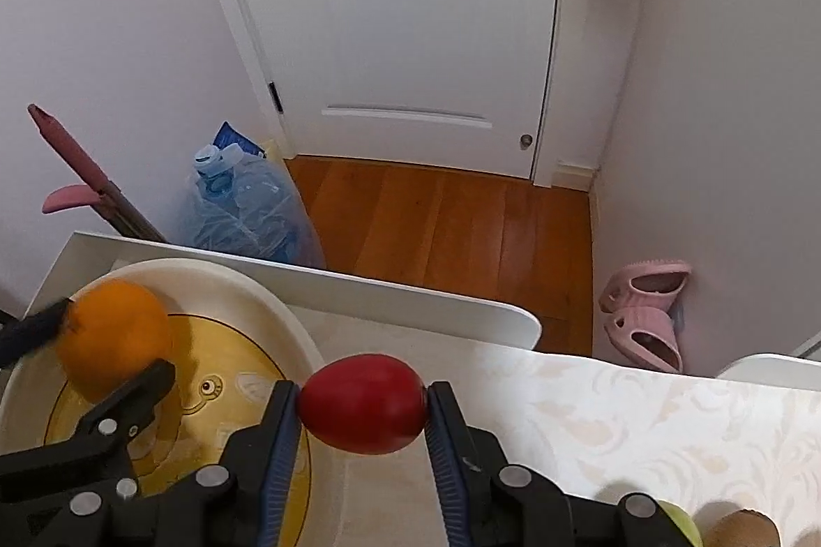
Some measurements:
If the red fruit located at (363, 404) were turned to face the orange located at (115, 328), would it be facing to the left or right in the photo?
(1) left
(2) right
(1) left
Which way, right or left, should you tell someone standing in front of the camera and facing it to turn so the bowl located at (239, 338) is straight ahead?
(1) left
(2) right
(2) right
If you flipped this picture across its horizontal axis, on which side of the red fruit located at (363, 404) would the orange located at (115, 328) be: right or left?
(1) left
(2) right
(1) left
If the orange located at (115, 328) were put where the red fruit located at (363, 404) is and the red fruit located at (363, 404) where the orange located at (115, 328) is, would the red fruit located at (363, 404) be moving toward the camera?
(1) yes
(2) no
(2) no
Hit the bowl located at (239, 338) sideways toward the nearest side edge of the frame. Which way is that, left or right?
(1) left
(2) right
(1) left
